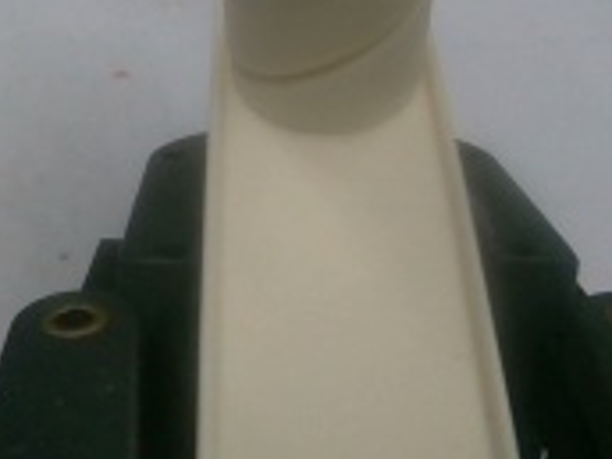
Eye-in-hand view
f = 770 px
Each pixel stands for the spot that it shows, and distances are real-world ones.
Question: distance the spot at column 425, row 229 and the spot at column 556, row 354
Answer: Around 1.8cm.

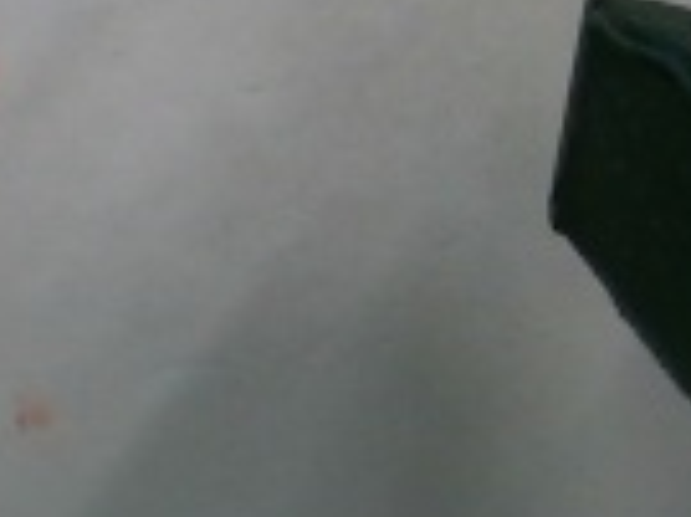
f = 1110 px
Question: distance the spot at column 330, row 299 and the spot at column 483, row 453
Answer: Around 2.3cm.

